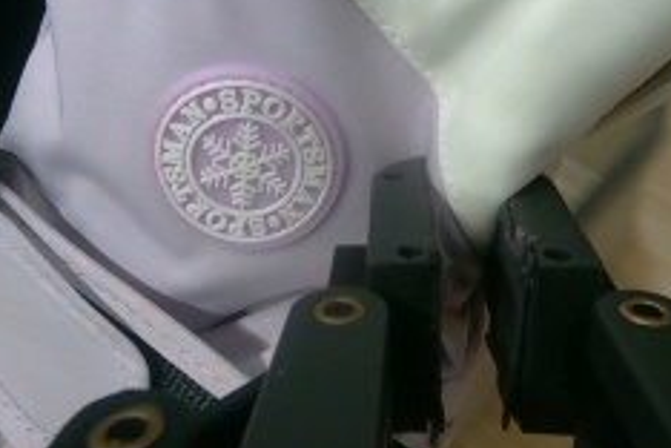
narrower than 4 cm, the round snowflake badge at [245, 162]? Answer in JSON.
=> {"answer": true}
